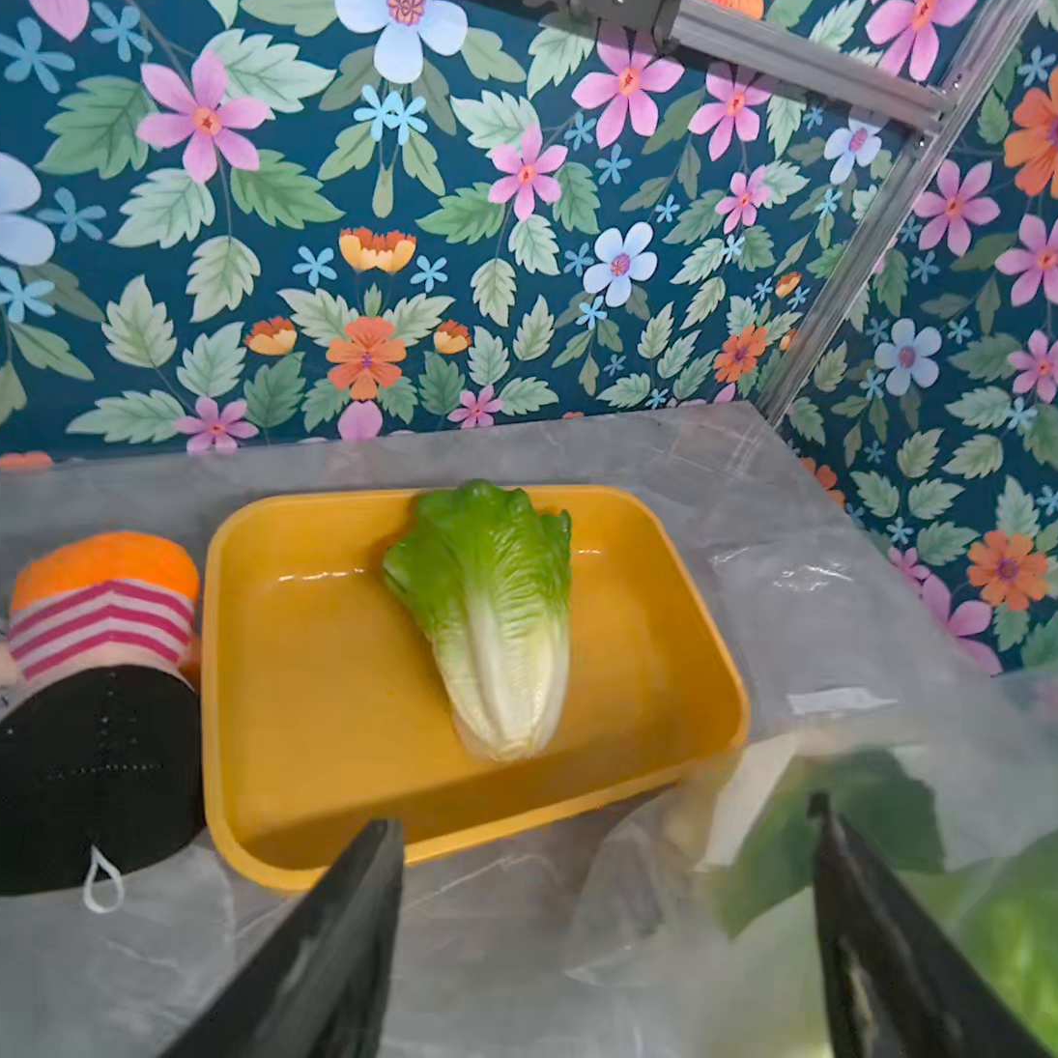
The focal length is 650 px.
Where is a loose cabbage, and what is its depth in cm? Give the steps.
Pixel: (498, 623)
Edges: (414, 620), (570, 622)
Size in the image = sqrt((570 - 414)^2 + (622 - 620)^2) = 156 px
Real size: about 11.0 cm
Distance = focal length * real size / size in the image = 650 * 11.0 / 156 = 45.8 cm
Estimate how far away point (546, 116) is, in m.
0.530
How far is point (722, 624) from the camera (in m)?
0.633
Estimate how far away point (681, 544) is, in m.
0.691
